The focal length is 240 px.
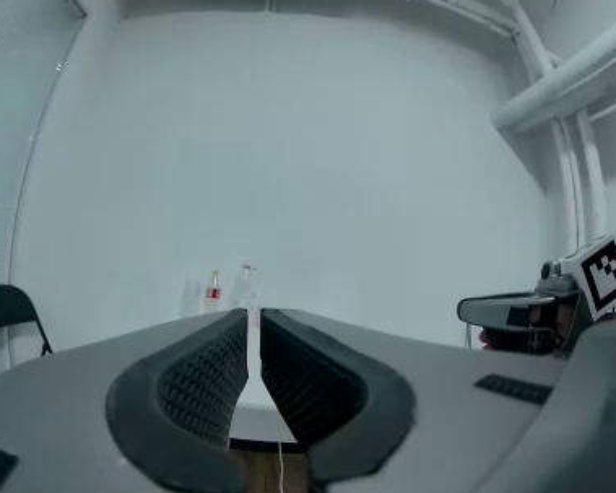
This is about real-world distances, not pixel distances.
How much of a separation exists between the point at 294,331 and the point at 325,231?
1168mm

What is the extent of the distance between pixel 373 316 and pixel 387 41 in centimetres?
178.1

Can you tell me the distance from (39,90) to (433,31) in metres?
2.747

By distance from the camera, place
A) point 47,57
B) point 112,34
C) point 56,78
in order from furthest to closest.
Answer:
point 112,34 → point 56,78 → point 47,57

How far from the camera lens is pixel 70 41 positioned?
0.654 m

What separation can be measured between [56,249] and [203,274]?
2.960 ft

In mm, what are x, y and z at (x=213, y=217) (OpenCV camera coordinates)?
(-461, -135, 1142)

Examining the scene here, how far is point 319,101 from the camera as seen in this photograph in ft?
4.126

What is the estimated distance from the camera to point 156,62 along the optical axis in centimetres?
105.8

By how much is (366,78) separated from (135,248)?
1.679 meters

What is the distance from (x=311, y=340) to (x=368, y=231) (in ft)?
4.115

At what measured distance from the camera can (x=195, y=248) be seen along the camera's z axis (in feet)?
3.689

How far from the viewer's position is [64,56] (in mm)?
660

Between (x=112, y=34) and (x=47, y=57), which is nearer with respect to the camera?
(x=47, y=57)

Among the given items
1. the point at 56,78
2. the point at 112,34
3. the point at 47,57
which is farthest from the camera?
the point at 112,34

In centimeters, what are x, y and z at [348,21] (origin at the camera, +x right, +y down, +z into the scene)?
(38.0, -154.9, 131.3)

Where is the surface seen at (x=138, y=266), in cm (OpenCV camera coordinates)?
(-83.3, 13.5, 106.4)

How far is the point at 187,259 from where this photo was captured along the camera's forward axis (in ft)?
3.663

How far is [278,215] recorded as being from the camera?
3.956 ft

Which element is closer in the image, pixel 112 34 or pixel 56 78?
pixel 56 78

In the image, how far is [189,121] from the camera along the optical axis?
43.76 inches

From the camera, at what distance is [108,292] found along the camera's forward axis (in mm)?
1026
